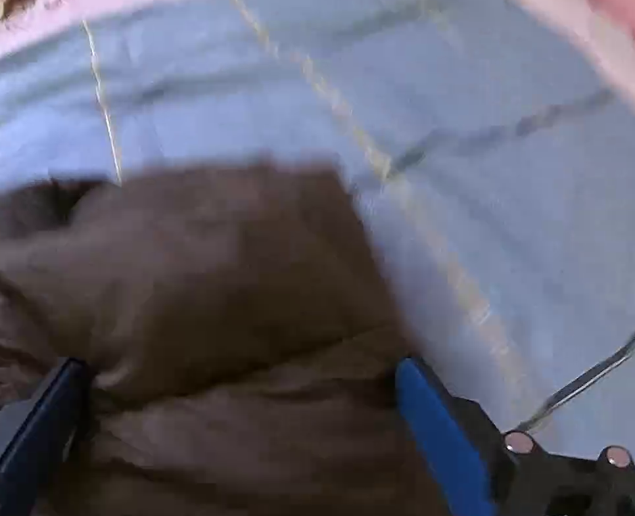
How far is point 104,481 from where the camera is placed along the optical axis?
3.73 inches

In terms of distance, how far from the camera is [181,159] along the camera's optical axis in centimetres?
25.4

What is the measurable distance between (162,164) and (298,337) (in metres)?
0.180

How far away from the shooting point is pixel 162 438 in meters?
0.108

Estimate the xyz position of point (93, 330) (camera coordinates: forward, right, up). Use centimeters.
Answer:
(11.7, -7.2, -2.4)

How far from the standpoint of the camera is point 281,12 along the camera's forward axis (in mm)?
330

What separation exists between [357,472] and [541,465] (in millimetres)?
62

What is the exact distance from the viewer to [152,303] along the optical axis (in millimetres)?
118

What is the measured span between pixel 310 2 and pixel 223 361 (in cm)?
35.4

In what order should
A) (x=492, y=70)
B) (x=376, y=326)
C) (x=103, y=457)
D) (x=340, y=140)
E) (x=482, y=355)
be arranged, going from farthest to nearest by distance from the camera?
(x=492, y=70) > (x=340, y=140) > (x=482, y=355) > (x=376, y=326) > (x=103, y=457)

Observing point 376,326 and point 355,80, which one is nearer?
point 376,326

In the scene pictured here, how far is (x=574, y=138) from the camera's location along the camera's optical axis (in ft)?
0.844

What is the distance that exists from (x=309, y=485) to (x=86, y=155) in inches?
10.99

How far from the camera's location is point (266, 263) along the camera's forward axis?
0.132 m

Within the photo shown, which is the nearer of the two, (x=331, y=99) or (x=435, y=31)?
(x=331, y=99)

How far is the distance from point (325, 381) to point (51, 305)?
97 mm

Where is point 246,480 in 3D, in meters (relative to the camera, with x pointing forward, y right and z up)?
(0.105, -0.018, -0.066)

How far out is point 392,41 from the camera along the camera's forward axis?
12.04 inches

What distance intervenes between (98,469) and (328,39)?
0.335 m

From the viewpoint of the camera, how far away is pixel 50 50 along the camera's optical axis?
349 millimetres

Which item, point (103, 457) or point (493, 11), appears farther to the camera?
point (493, 11)

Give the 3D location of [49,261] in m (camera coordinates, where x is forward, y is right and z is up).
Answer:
(0.124, -0.096, -0.002)

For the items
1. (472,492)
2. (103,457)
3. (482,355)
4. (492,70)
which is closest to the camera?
(472,492)
